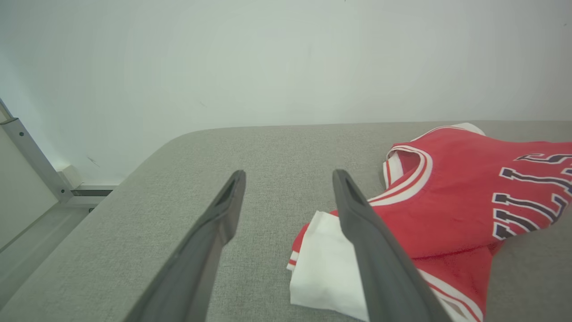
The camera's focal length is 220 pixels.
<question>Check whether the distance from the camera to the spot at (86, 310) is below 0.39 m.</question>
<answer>Yes</answer>
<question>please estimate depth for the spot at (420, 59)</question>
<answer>0.556 m</answer>
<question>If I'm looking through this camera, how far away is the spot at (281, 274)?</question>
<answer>0.202 m</answer>
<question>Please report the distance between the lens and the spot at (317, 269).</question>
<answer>0.178 m</answer>
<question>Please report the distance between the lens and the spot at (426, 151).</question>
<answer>0.260 m</answer>
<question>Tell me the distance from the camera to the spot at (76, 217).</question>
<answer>0.769 m</answer>
